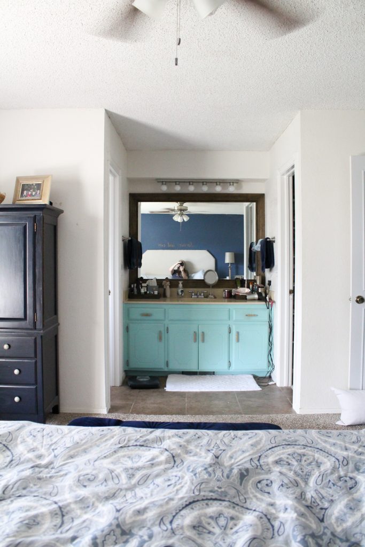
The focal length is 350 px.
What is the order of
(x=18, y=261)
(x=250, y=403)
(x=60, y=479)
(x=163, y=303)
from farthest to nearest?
(x=163, y=303) > (x=250, y=403) > (x=18, y=261) > (x=60, y=479)

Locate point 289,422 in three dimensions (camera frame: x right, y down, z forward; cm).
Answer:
(88, 122, 286)

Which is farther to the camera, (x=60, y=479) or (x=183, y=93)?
(x=183, y=93)

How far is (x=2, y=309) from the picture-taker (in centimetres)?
266

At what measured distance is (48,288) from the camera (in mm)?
2791

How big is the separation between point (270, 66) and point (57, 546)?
2.63 m

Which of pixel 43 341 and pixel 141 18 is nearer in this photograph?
pixel 141 18

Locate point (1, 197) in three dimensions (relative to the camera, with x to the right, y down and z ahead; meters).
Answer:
(-1.44, -0.60, 2.77)

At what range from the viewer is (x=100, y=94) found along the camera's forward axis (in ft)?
8.81

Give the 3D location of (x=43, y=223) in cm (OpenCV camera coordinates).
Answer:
(-105, -38, 263)

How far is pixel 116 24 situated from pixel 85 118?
3.87 feet

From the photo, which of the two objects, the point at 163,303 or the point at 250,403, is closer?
the point at 250,403

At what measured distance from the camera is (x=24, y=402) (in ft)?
8.71

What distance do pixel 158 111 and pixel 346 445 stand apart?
2.76 m

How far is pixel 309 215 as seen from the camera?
295 centimetres

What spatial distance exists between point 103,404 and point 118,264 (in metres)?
1.39

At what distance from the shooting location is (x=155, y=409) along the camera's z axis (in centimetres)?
316

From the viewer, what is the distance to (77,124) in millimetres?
2957

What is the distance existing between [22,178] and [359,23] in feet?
8.30

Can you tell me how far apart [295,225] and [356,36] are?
1449 mm

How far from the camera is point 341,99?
276cm

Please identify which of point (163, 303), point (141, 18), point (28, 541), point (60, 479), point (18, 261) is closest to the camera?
point (28, 541)

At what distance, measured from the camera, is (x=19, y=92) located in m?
2.67
